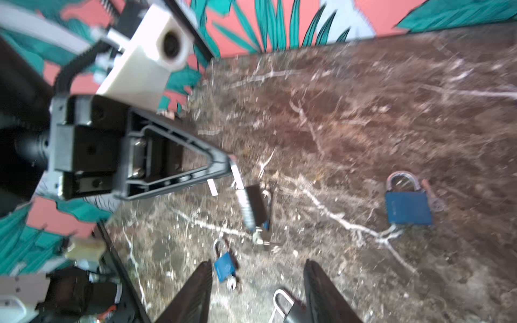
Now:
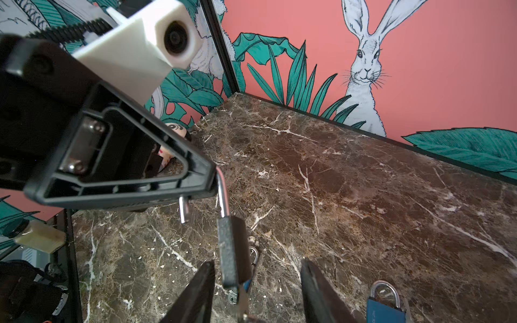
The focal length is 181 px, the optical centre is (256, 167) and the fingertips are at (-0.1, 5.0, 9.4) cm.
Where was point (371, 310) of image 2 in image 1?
[390, 201]
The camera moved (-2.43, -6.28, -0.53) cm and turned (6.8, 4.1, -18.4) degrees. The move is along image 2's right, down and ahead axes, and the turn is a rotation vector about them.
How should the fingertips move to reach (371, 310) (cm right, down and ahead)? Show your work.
Match in image 1: (390, 201)
Lens distortion: small, but non-square pixels can throw off triangulation
Estimated depth ≈ 25.5 cm
Right of the camera ≈ 16.3 cm
Down from the camera ≈ 18.9 cm
From the fingertips = (right, down, depth) − fingertips = (16.3, 18.9, 25.5) − (-0.1, 5.0, 9.4) = (16.4, 13.9, 16.1) cm
If I closed now, would that point be between the fingertips? no
